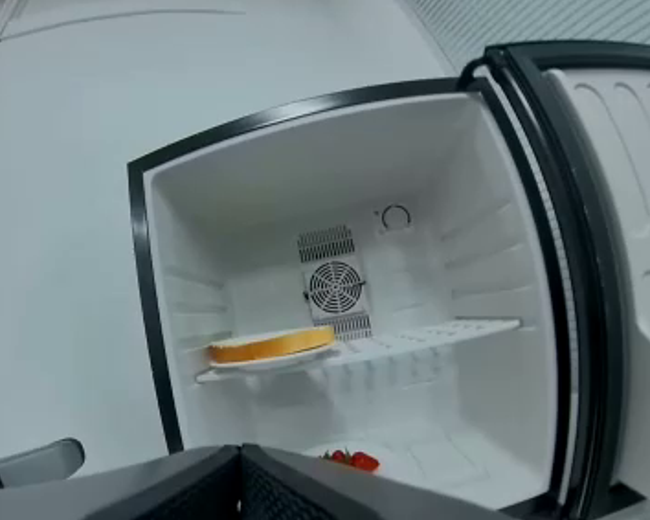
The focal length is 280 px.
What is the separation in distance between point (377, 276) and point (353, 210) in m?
0.116

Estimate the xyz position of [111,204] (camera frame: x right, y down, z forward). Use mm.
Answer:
(-484, -151, 525)

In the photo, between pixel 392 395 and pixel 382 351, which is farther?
pixel 392 395

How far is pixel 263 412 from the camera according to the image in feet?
1.346

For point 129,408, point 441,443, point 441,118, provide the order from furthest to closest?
point 129,408 > point 441,443 > point 441,118

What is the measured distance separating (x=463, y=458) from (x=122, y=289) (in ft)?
2.230

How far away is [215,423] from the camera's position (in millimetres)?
273

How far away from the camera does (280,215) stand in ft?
1.482

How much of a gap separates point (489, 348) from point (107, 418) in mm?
696

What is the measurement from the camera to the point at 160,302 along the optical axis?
24.0cm

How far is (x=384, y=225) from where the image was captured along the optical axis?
0.477m

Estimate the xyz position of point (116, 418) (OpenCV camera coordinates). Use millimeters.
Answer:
(-421, 324, 403)

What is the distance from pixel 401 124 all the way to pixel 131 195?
0.309m

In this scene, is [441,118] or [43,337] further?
[43,337]

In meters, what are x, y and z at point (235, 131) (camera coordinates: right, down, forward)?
(-0.085, -0.136, 0.272)

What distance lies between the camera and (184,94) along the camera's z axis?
2.245 ft

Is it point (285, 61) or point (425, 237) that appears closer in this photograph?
point (425, 237)

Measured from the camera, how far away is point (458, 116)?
0.997 feet

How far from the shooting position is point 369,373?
43.1 cm

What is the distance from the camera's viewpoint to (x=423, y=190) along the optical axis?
0.458 meters

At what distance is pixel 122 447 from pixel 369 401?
51.9 centimetres

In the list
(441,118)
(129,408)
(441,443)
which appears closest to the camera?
(441,118)

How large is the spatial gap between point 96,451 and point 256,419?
38.1 cm
